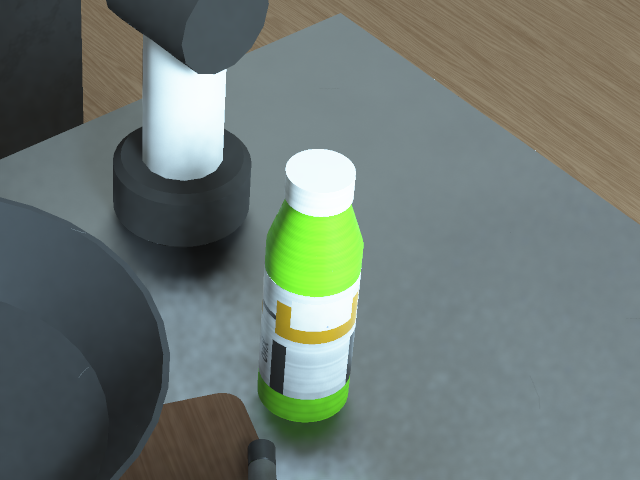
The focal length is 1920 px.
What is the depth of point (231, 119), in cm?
105.6
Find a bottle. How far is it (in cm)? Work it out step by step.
Position in the image: (310, 290)
Endpoints: (263, 281), (358, 289)
Apparent span = √((358 − 263)² + (289 − 281)²) = 95 px
True span ≈ 4.2 cm
Depth = focal length × true span ÷ apparent span = 1920 × 4.2 ÷ 95 = 84.9 cm
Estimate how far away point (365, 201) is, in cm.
101.0
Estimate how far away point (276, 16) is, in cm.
247.0
